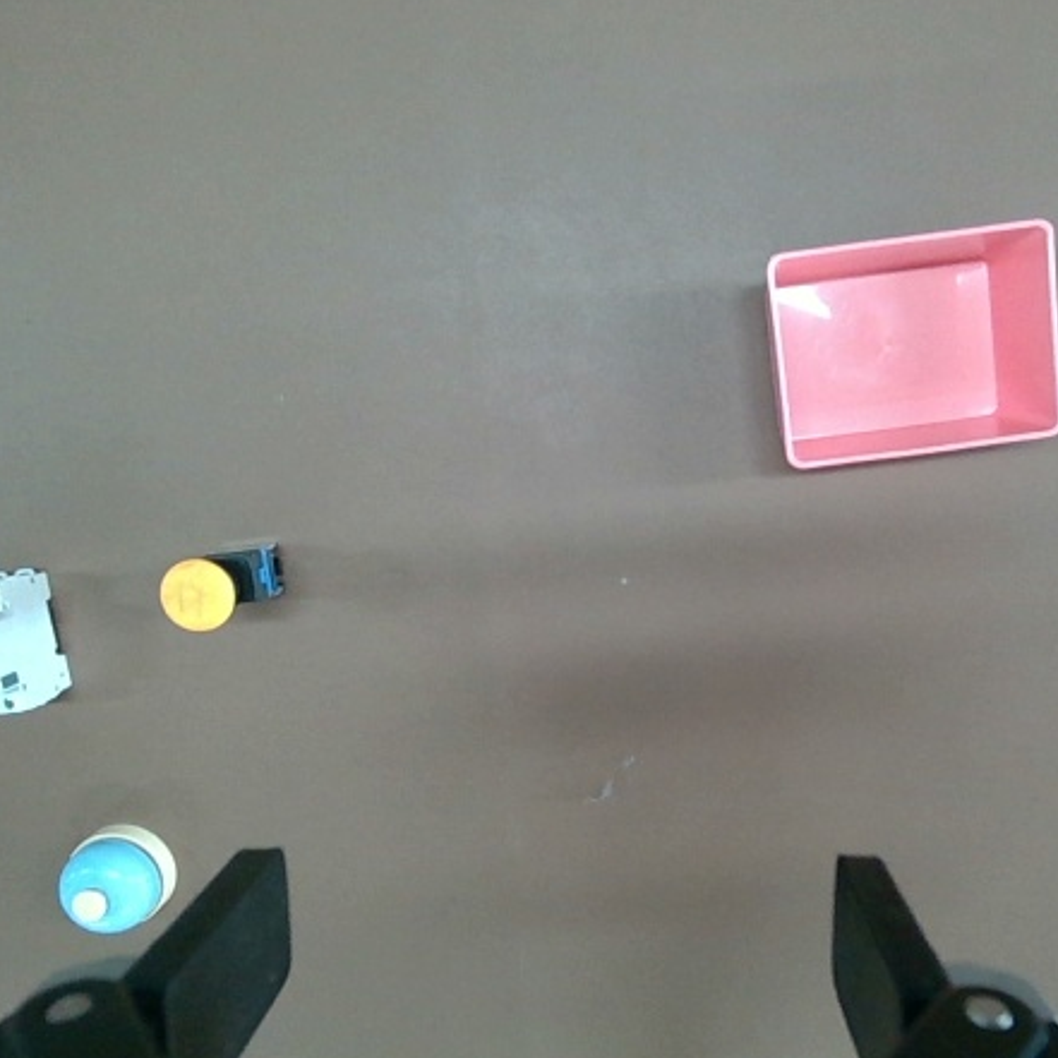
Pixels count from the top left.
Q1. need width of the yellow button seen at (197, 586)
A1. 0.040 metres

